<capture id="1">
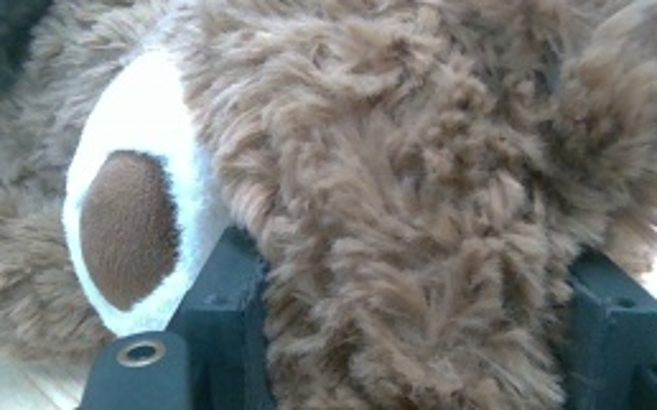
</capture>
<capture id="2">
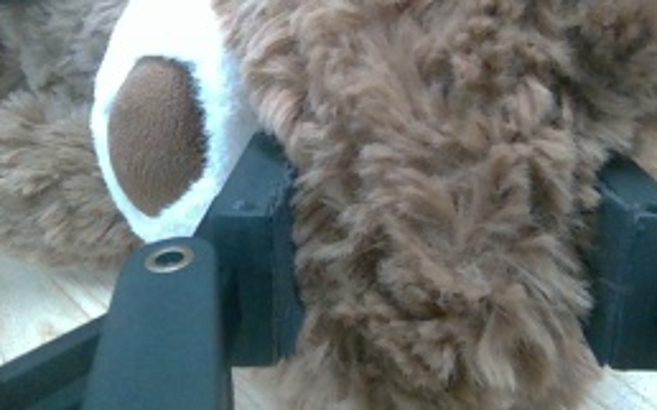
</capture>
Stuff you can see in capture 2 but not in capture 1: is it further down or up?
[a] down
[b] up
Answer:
[a]
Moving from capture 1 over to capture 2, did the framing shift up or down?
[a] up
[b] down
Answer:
[b]
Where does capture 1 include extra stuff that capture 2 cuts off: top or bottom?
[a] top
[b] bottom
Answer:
[a]
